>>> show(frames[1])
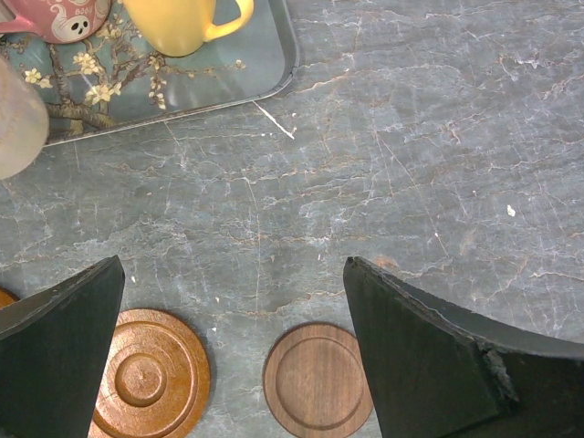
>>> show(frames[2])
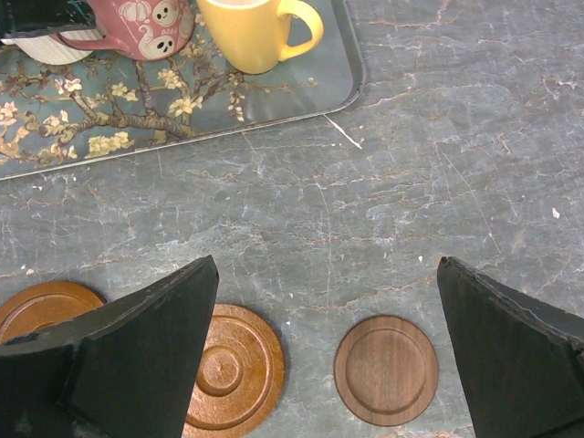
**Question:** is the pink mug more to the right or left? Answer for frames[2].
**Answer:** Left

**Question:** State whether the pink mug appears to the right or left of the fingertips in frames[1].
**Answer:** Left

